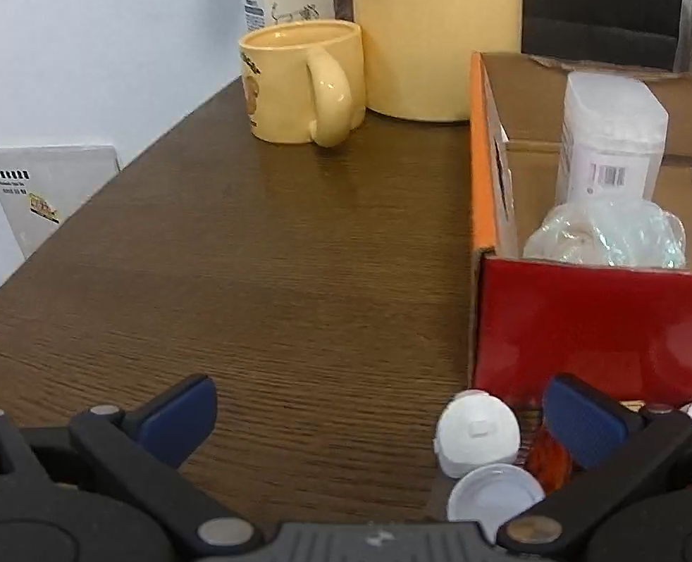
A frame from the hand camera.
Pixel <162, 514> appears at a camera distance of 66 mm.
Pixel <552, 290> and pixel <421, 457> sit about 76 mm from each other.
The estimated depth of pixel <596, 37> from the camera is 434 mm.
